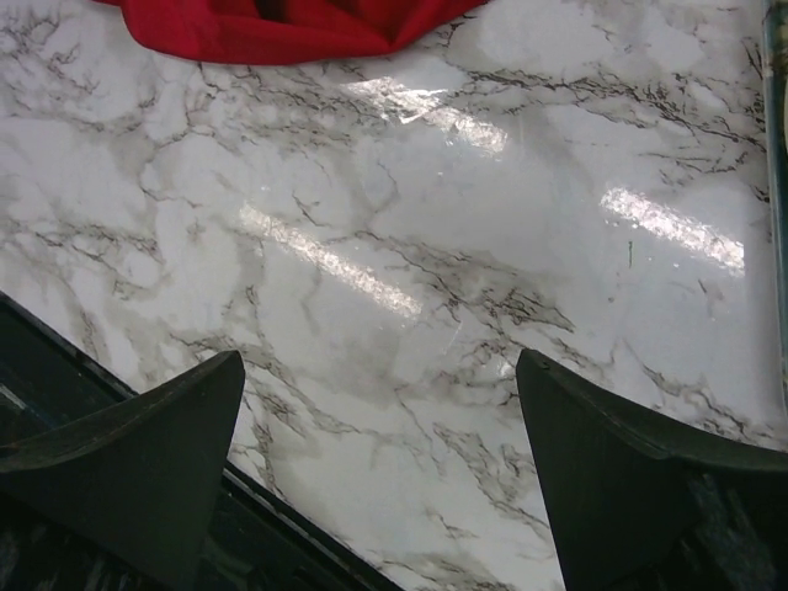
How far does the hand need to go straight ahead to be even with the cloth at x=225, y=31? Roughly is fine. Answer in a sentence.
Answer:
The along-axis distance from the fingertips to the cloth at x=225, y=31 works out to 195 millimeters.
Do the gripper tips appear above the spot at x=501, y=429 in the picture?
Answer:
Yes.
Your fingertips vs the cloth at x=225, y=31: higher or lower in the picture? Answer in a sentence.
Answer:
In the picture, the fingertips appear lower than the cloth at x=225, y=31.
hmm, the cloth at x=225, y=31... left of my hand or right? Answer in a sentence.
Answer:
To bring the tool in line with the cloth at x=225, y=31, nudge it left.
